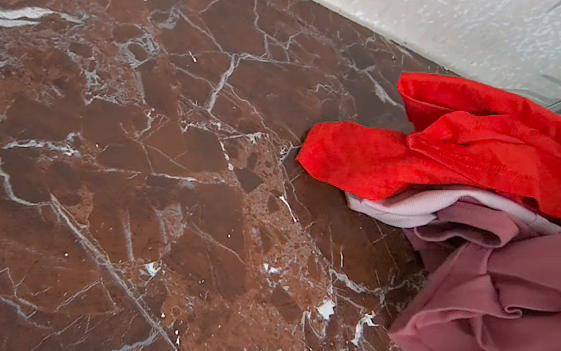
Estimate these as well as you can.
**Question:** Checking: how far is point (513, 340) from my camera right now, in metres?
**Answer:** 0.399 m from the camera.

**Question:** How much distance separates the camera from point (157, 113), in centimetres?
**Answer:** It's 38.5 cm away.

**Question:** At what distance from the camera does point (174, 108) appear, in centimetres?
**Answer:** The camera is 39.8 cm from point (174, 108).

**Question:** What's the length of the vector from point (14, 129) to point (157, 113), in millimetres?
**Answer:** Around 123 mm.

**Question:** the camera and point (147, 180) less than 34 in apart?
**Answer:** yes

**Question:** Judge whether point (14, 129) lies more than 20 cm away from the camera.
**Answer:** yes

